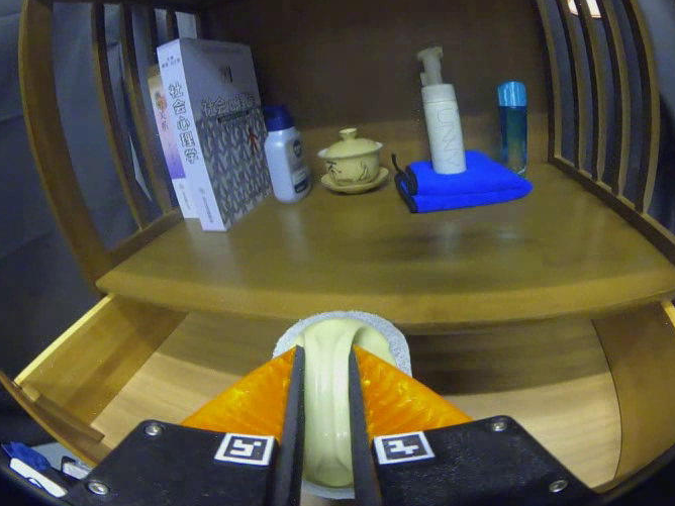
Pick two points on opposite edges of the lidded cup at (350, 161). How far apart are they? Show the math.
Actual span ~ 6.9 cm
Opposite edges: (323, 169), (378, 154)
Apparent span = sqrt((378 - 323)**2 + (169 - 154)**2) = 57 px
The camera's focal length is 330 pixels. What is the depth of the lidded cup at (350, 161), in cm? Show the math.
Depth = focal length * actual span / apparent span = 330 * 6.9 / 57 = 39.9 cm
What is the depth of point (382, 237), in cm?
28.8
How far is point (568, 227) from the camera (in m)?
0.238
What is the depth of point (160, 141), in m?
0.376
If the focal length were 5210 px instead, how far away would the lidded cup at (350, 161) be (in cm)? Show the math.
Depth = focal length * actual span / apparent span = 5210 * 6.9 / 57 = 630.7 cm
